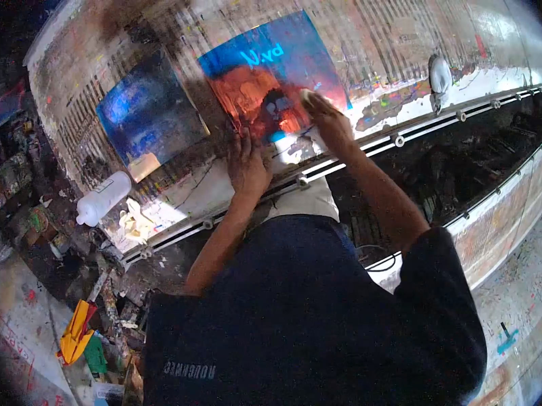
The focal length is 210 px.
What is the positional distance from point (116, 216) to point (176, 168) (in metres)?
0.342

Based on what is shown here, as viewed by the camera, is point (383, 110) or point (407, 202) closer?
point (407, 202)

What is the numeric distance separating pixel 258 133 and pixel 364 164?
26.9 cm

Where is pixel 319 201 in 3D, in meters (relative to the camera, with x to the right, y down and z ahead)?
(0.121, -0.005, 0.510)

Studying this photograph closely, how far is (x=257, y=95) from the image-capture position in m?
0.466

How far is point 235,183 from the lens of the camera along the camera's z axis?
0.466 metres

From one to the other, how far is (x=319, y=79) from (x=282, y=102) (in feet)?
0.370

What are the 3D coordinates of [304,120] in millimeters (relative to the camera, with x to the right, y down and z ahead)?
(85, -210, 497)

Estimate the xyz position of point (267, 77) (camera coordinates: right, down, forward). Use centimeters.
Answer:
(-1.2, -30.7, 44.1)

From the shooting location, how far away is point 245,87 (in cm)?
45.4

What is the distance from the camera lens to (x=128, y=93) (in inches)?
16.75

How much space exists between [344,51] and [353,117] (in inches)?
7.33

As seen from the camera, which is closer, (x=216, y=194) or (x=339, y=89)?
(x=339, y=89)

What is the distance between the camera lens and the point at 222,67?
1.398ft

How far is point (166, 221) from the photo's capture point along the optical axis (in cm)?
63.9

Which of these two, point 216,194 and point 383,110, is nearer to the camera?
point 383,110

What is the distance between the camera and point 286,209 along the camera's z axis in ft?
1.672

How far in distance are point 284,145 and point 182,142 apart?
0.911 ft

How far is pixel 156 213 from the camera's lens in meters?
0.623

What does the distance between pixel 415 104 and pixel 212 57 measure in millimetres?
577

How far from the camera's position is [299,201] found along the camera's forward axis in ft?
1.719
